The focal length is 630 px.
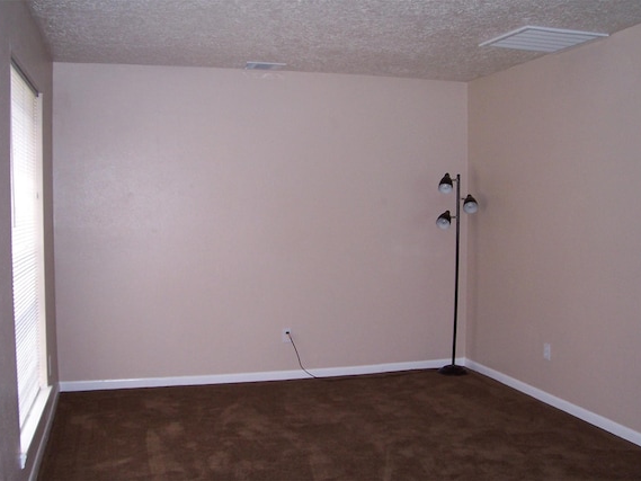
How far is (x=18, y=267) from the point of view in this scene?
3.23 m

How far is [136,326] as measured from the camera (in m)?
4.88

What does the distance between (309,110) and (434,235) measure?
60.2 inches

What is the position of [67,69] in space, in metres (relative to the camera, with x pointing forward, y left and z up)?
(4.69, 1.88, 1.27)

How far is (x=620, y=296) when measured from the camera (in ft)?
12.6

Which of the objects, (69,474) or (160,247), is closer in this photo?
(69,474)

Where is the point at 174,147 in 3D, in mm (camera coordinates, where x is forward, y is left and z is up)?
(4881, 1135, 725)

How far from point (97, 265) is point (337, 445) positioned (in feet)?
7.64

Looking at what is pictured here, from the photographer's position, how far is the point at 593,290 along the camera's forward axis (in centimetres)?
404

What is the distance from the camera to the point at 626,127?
12.3ft

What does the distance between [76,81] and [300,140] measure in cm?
175

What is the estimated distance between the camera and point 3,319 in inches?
96.1

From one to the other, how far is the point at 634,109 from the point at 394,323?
8.44ft

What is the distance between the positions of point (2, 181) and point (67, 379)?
271 cm

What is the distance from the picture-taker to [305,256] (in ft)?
17.0

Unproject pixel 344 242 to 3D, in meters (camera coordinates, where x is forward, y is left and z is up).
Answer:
(5.25, -0.20, -0.02)

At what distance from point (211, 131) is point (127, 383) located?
206 centimetres

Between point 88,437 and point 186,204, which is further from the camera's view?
point 186,204

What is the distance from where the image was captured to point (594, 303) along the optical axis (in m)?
4.03

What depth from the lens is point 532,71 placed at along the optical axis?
4584mm
